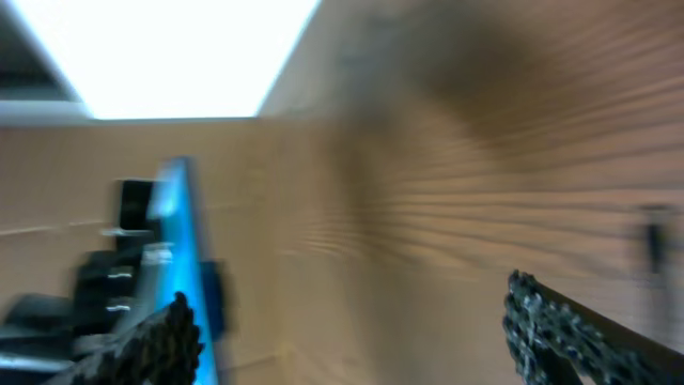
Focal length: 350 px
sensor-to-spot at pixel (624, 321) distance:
0.173 m.
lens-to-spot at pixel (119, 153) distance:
0.715 m.
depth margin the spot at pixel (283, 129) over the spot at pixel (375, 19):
0.314 m.
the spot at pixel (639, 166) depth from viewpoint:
0.160 m.
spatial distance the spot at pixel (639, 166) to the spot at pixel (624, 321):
0.079 m.
